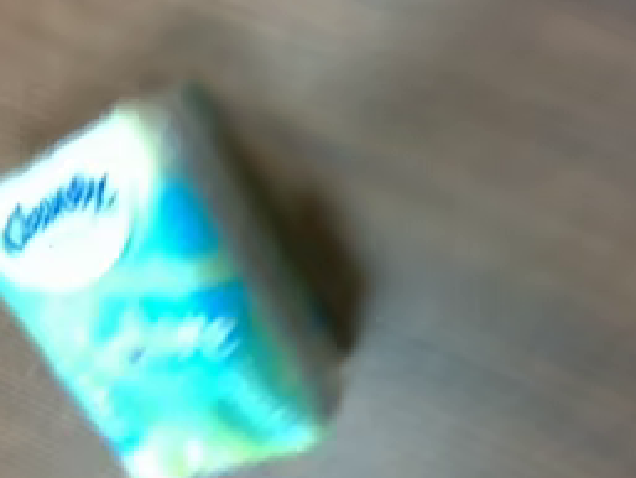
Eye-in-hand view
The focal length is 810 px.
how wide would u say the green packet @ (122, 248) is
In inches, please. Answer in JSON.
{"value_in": 2.0}

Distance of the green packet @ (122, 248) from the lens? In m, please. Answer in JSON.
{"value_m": 0.145}

